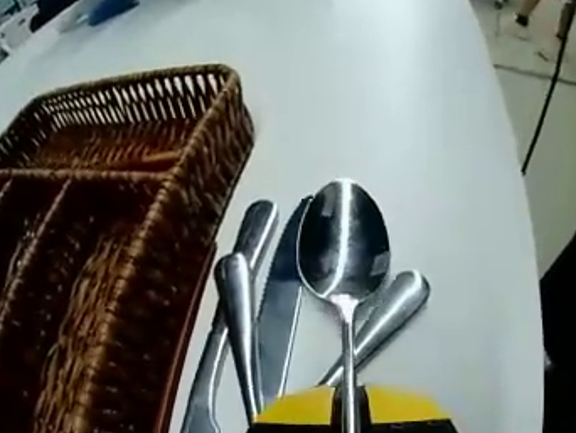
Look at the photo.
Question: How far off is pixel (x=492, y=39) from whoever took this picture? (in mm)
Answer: 1642 millimeters

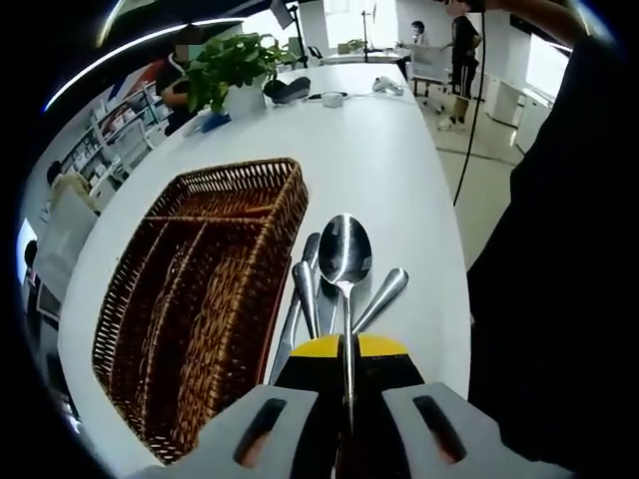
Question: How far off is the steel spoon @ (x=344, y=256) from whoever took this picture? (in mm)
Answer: 163 millimeters

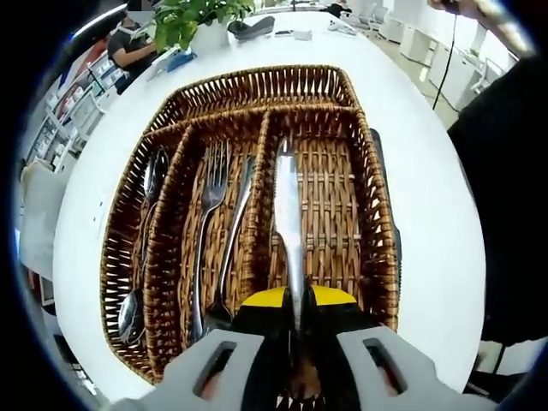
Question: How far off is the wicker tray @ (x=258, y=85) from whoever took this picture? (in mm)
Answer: 200 millimeters

